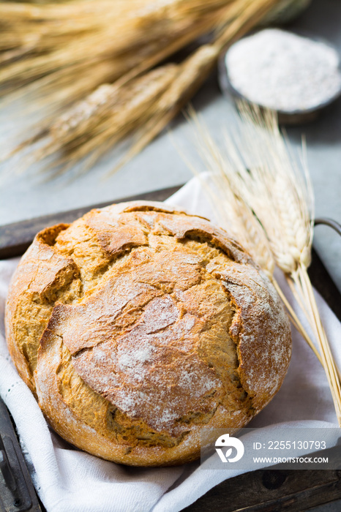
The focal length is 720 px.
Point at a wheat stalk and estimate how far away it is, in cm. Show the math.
Pixel: (238, 209)
Endpoints: (189, 108), (319, 358)
Span in the image = sqrt((319 - 189)^2 + (358 - 108)^2) = 282 px
True span: about 23.4 cm
Distance from the camera = focal length * true span / span in the image = 720 * 23.4 / 282 = 59.7 cm
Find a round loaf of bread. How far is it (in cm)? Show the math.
Pixel: (144, 333)
Endpoints: (10, 289), (282, 377)
Span in the image = sqrt((282 - 10)^2 + (377 - 289)^2) = 286 px
True span: about 18.9 cm
Distance from the camera = focal length * true span / span in the image = 720 * 18.9 / 286 = 47.6 cm
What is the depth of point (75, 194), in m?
0.76
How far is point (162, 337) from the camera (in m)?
0.47
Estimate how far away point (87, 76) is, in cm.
80.9
